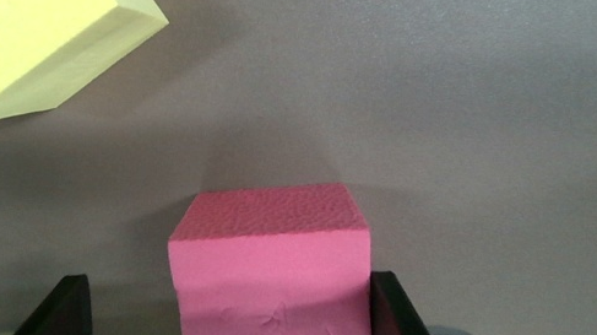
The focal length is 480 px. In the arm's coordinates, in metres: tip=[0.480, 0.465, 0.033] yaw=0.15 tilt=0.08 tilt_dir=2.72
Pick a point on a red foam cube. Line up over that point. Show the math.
Red foam cube: pixel (271, 285)
Spot straight below the gripper: (230, 281)
Offset right in the image ≈ 0.016 m
Offset up in the image ≈ 0.011 m
Image right, in the arm's axes = (cos(yaw), sin(yaw)) = (cos(0.15), sin(0.15)) = (0.989, 0.149)
Image up, in the arm's axes = (-sin(yaw), cos(yaw)) = (-0.149, 0.989)
Move = offset right × image right + offset up × image up = 0.016 × (0.989, 0.149) + 0.011 × (-0.149, 0.989) = (0.014, 0.013) m
New position = tip + move = (0.480, 0.465) + (0.014, 0.013) = (0.494, 0.478) m
Distance to move = √(0.014² + 0.013²) = 0.019 m
Lined up before the move (within 0.02 m)? 0.019 < 0.02, so yes
